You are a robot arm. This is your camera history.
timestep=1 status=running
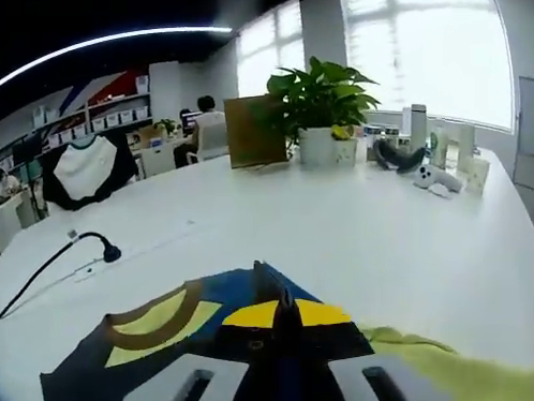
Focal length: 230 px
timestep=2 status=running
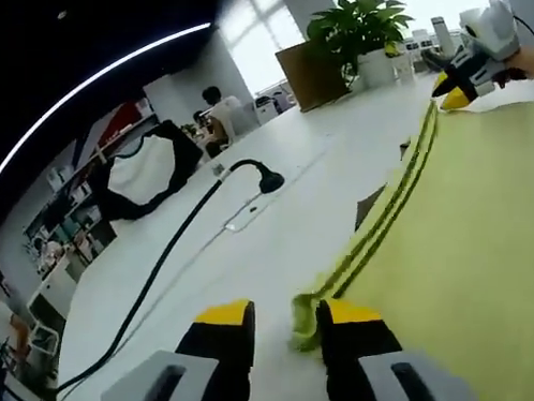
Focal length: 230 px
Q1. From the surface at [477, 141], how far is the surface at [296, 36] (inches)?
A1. 121.4

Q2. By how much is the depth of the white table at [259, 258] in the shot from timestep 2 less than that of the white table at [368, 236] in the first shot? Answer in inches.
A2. 4.3

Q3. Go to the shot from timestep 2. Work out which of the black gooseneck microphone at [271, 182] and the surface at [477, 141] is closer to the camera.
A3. surface at [477, 141]

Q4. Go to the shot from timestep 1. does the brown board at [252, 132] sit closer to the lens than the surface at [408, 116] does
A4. Yes

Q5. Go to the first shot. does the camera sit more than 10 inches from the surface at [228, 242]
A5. Yes

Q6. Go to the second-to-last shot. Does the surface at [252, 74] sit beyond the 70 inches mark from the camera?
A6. Yes

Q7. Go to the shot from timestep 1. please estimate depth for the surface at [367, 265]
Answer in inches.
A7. 10.0

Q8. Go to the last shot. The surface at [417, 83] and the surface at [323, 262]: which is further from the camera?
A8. surface at [417, 83]

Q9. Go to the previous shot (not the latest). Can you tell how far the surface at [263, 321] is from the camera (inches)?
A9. 3.4

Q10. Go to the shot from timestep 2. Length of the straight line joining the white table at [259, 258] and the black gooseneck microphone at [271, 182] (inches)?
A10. 5.3

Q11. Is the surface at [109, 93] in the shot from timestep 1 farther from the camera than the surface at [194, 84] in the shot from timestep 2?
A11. No

